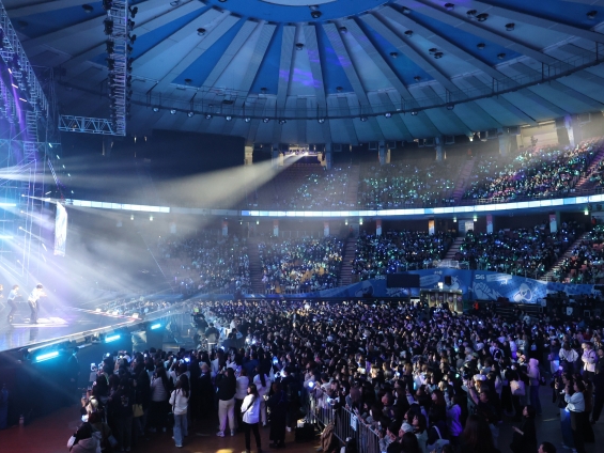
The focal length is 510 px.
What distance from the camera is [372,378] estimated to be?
34.2ft

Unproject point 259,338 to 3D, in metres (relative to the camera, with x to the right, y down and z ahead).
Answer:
(-1.46, 3.80, 17.24)

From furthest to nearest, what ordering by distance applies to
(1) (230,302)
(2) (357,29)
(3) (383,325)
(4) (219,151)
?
(4) (219,151) → (1) (230,302) → (2) (357,29) → (3) (383,325)

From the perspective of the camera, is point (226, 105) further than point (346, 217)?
No

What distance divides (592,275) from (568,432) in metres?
19.9

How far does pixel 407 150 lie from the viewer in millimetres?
44759

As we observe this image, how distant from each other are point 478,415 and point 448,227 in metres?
38.0

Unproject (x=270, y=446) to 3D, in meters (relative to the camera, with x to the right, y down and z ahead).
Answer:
(-0.60, 4.26, 9.82)

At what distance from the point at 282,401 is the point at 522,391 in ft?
16.3

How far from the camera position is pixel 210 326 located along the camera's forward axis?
21752mm

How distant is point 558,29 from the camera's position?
21739 mm

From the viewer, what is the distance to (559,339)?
629 inches

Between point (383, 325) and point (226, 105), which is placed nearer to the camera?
point (383, 325)

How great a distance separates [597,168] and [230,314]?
2494 centimetres

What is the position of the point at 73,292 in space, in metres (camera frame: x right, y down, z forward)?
(-13.43, 3.86, 29.67)

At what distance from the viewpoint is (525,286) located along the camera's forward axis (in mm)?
28281

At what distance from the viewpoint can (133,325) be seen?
1870cm

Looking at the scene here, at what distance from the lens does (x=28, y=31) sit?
71.2 feet

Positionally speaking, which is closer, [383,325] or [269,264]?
[383,325]

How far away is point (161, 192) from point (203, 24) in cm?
1963

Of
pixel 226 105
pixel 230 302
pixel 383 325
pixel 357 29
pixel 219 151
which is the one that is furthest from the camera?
pixel 219 151

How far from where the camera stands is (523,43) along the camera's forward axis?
2450cm

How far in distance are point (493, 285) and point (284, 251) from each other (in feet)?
57.0
